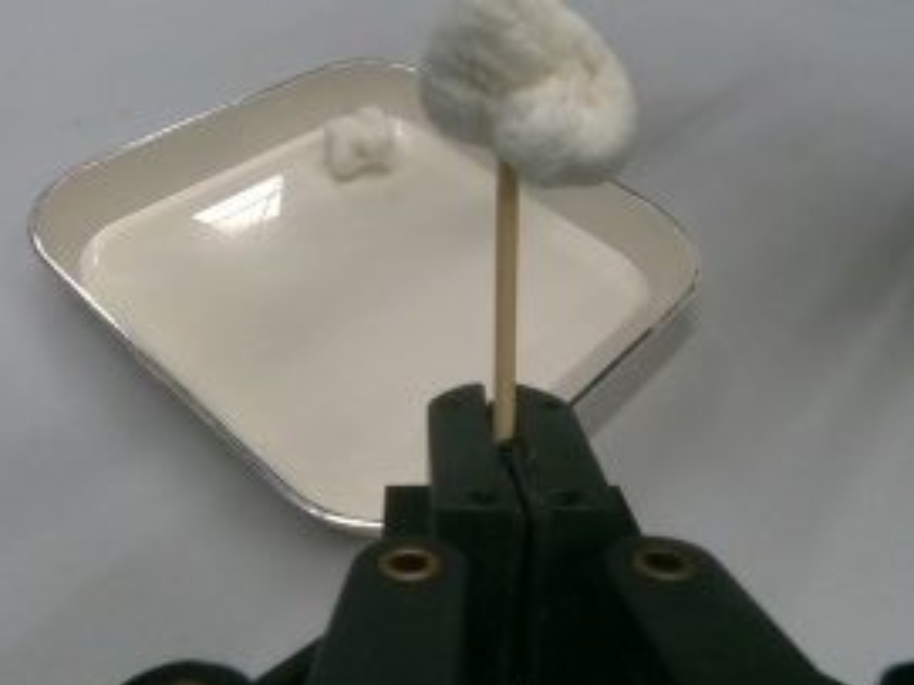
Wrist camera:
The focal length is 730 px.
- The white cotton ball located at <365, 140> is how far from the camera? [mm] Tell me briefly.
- 240 mm, roughly.
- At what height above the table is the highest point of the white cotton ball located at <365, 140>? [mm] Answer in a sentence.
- Its top is 17 mm up.
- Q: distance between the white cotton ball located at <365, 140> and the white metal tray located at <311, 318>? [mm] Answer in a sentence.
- My estimate is 72 mm.
